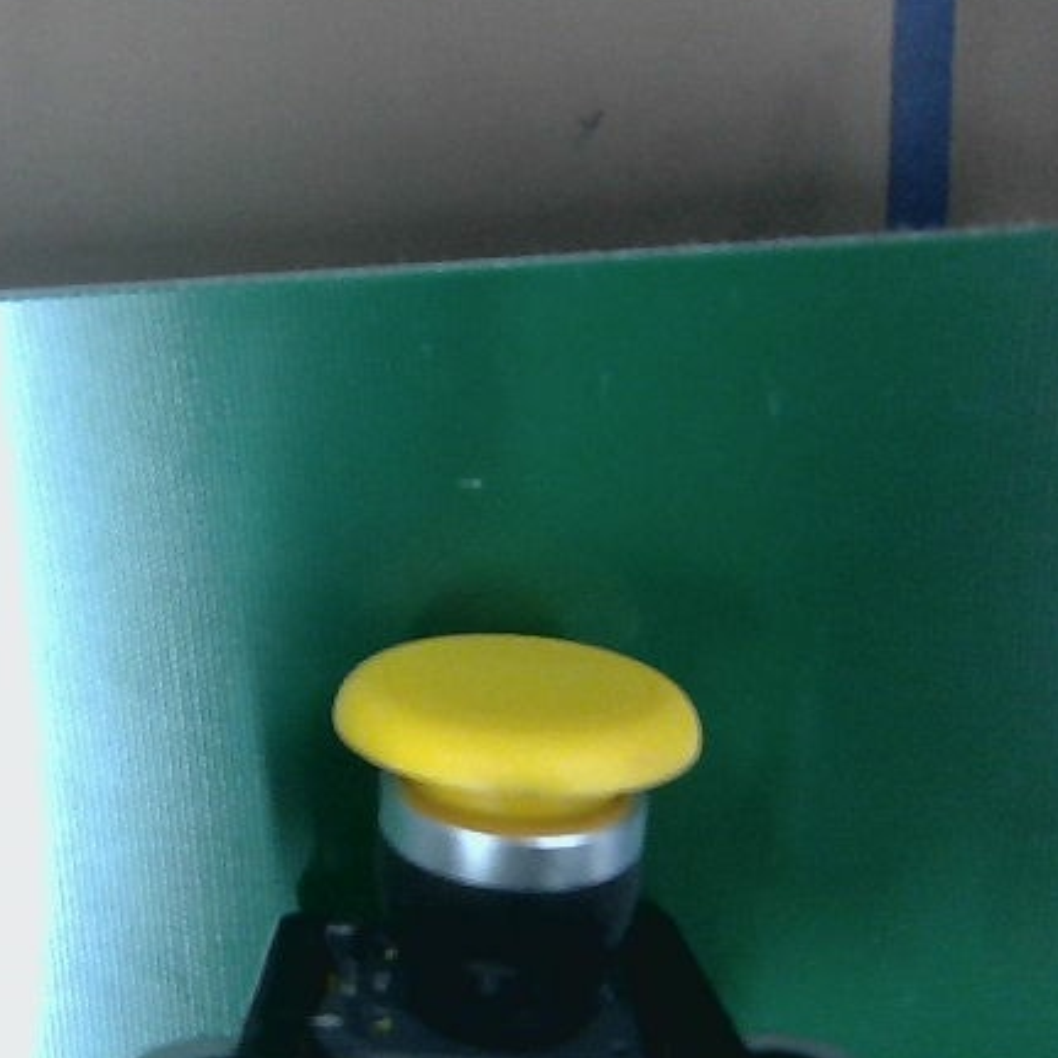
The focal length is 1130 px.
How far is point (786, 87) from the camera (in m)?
0.196
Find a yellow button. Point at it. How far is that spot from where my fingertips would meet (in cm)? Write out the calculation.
Where the fingertips would meet: pixel (474, 990), depth ≈ 16.0 cm
Yellow button: pixel (506, 730), depth ≈ 12.9 cm
Forward = object depth - fingertip depth = 12.9 - 16.0 = -3.1 cm
Right of the fingertips ≈ 0.2 cm
Down from the fingertips ≈ -4.1 cm
Straight-line distance = sqrt(forward^2 + right^2 + down^2) = sqrt((-3.1)^2 + 0.2^2 + (-4.1)^2) = 5.1 cm
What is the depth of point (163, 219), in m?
0.205
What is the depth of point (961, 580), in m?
0.140
